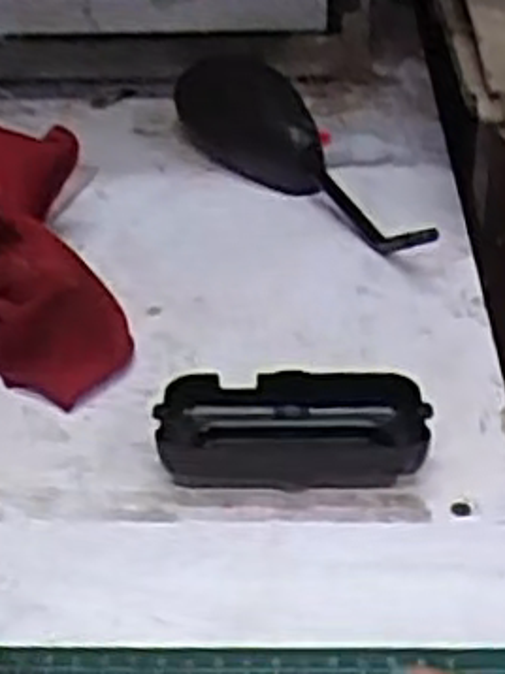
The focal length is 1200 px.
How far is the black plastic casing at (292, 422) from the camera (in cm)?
51.3
